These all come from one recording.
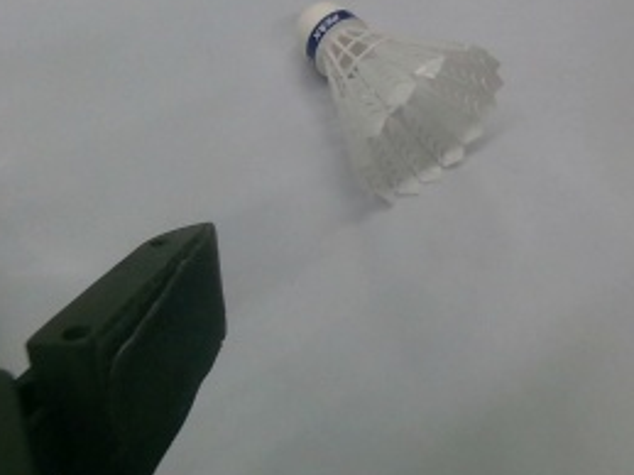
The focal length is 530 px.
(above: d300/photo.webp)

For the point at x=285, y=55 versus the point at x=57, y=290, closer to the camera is the point at x=57, y=290.
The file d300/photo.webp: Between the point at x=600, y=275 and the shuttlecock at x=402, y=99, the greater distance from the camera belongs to the point at x=600, y=275.
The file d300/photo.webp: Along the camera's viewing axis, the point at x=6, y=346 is 0.176 meters out.
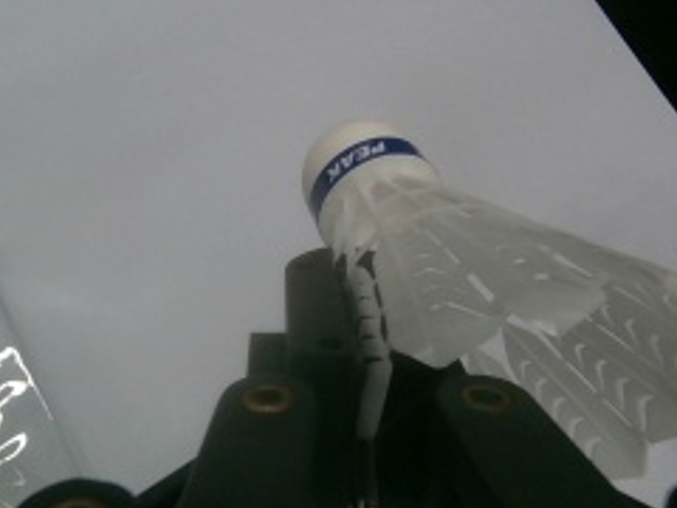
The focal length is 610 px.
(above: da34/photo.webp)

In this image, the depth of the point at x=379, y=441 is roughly 0.081 meters.
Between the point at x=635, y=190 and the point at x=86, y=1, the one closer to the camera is the point at x=86, y=1.
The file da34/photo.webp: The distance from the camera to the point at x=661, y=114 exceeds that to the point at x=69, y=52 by 0.189 meters.
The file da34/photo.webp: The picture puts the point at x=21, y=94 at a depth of 0.313 meters.
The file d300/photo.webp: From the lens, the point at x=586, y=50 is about 0.241 meters away.
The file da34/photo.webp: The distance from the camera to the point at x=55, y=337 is 0.285 meters.
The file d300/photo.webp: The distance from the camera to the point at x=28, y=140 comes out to 0.198 meters.
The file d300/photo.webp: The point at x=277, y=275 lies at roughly 0.191 meters from the camera.
